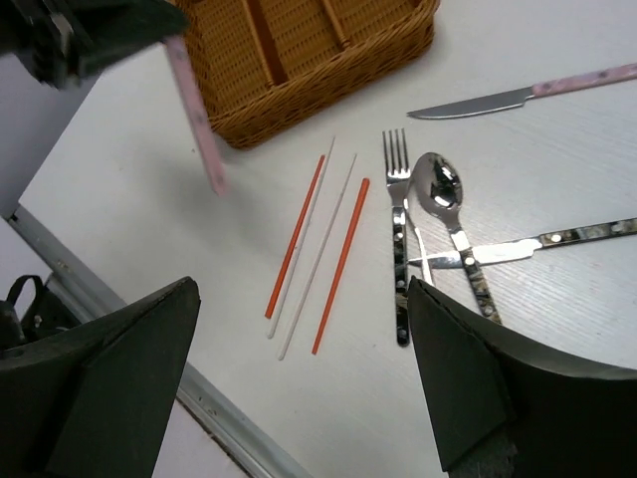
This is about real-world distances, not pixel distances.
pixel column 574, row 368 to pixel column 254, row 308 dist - 14.8 inches
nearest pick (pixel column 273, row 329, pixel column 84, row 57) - pixel column 84, row 57
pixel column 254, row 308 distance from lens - 16.7 inches
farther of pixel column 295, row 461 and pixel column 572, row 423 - pixel column 295, row 461
